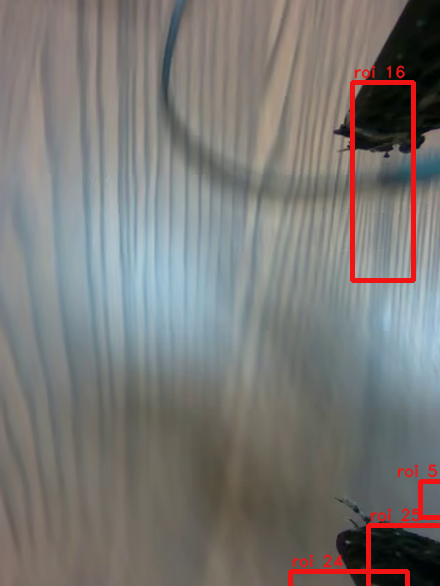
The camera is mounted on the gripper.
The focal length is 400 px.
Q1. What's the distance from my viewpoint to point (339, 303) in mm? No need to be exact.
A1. That's 211 mm.

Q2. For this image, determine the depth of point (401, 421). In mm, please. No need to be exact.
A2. The camera is 204 mm from point (401, 421).

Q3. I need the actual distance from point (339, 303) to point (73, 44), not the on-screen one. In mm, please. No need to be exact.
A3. Estimated: 196 mm.

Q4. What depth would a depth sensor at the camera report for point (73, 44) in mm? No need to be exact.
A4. It's about 221 mm away.

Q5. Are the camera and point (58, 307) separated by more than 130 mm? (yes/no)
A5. Yes.

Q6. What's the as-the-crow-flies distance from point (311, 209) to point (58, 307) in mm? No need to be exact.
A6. Best guess: 141 mm.

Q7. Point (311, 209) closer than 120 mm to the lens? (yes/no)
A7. No.

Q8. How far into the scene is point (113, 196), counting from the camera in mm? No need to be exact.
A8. It's roughly 208 mm from the lens.

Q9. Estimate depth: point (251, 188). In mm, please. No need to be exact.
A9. Somewhere near 218 mm.

